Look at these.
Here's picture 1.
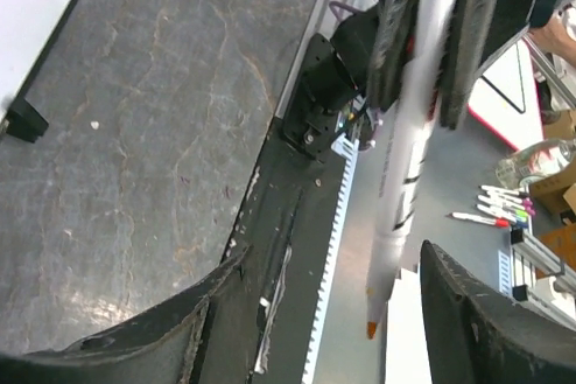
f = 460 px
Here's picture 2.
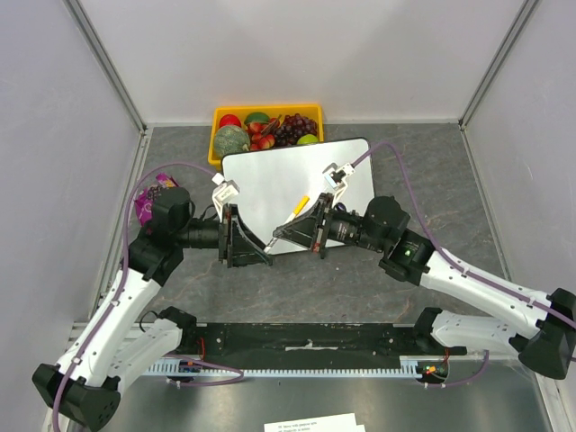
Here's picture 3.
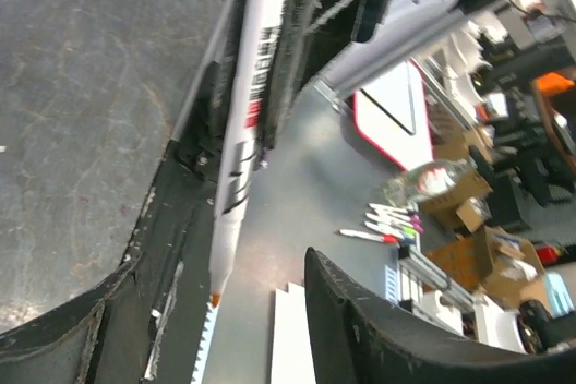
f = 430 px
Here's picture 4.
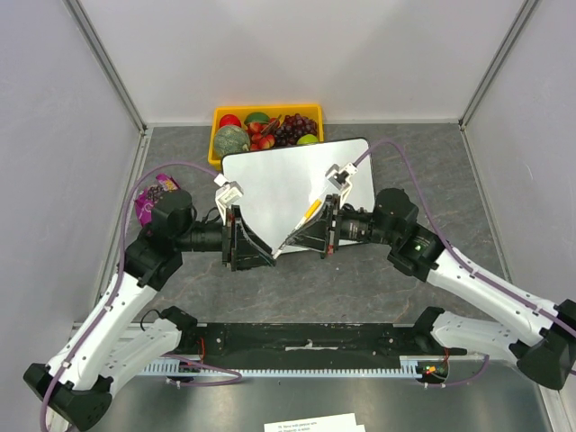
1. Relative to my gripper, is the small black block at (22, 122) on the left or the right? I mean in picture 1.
left
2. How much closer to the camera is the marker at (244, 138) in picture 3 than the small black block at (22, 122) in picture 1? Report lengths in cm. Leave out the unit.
19.4
